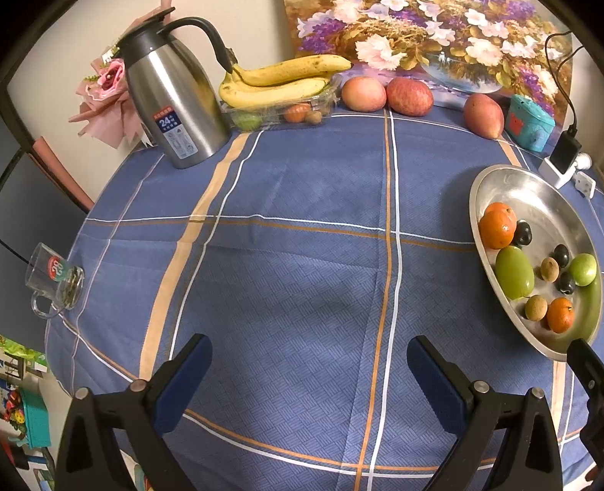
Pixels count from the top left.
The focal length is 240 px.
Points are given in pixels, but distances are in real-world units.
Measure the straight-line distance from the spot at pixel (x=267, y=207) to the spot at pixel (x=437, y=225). 7.2 inches.
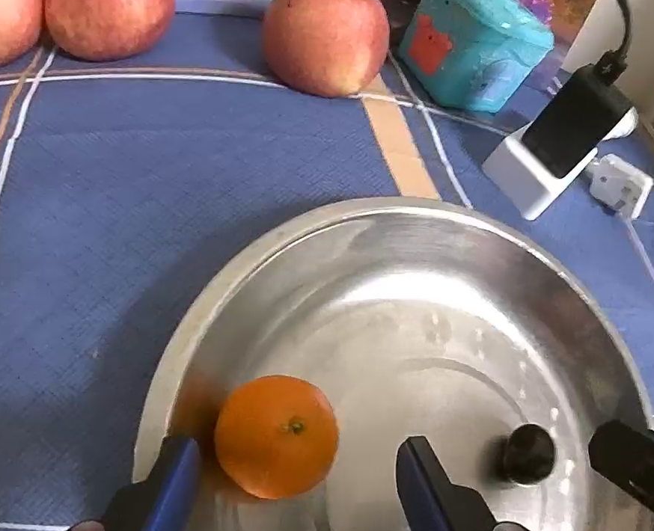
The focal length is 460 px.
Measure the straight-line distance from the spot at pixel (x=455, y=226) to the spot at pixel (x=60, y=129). 7.6 inches.
